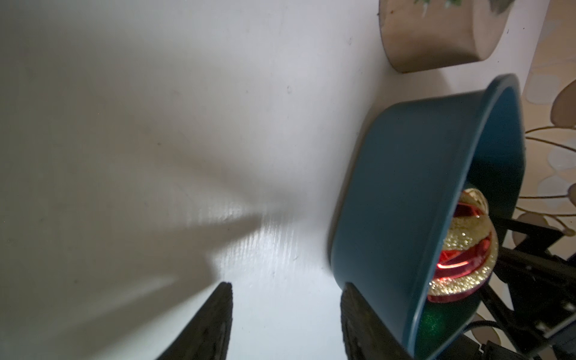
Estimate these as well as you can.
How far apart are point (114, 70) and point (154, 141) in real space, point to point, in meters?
0.023 meters
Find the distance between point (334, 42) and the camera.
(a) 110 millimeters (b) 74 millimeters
(a)
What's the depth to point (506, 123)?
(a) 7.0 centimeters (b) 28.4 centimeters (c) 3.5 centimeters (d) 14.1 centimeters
(d)
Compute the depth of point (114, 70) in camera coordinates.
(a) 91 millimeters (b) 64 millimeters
(b)
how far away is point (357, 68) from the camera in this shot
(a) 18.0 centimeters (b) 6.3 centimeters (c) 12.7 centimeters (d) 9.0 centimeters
(c)
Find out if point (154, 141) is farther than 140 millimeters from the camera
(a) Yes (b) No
(b)
